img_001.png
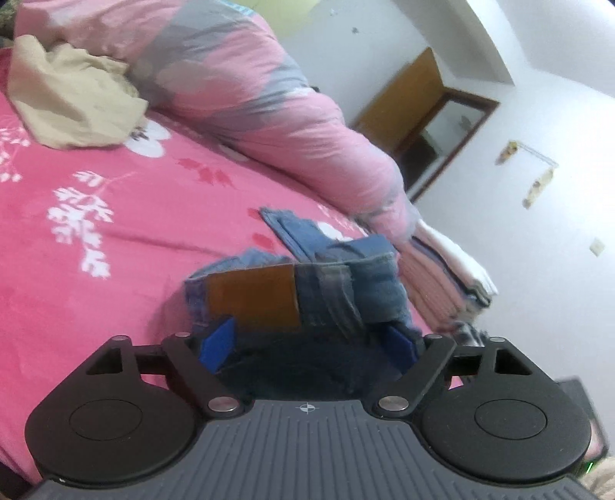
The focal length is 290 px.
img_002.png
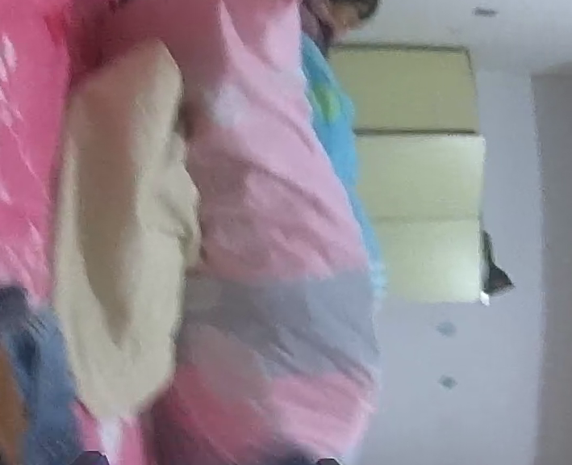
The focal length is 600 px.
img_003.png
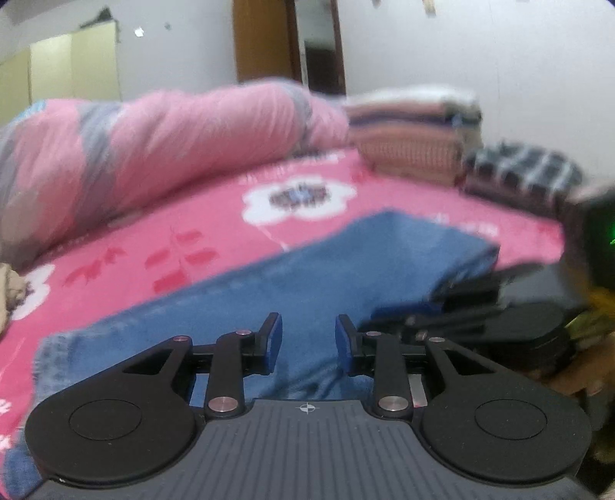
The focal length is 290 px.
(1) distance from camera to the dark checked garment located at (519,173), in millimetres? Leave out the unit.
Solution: 401
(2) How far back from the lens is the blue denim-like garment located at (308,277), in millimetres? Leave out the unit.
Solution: 269
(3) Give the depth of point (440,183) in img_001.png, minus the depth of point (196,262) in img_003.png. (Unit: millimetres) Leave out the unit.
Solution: 1781
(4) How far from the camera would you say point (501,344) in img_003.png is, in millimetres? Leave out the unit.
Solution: 107
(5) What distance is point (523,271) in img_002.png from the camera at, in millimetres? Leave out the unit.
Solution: 2852
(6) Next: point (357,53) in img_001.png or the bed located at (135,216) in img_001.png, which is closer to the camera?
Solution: bed located at (135,216) in img_001.png
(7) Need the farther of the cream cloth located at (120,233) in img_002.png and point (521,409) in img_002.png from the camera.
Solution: point (521,409) in img_002.png
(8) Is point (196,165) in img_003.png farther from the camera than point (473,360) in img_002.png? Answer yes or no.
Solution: no
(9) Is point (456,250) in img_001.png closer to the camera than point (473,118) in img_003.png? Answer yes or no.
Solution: no
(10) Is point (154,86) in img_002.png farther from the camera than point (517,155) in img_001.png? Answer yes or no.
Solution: no
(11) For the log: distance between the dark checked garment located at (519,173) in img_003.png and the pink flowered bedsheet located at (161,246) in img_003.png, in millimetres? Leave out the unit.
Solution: 625
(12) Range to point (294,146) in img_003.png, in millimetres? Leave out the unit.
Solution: 868
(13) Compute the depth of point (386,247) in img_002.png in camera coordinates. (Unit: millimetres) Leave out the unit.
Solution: 2383
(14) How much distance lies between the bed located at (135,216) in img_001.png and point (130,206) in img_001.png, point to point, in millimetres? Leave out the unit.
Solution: 17
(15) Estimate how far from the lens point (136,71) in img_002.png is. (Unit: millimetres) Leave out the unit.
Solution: 433
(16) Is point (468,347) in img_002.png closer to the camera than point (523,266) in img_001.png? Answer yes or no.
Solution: no
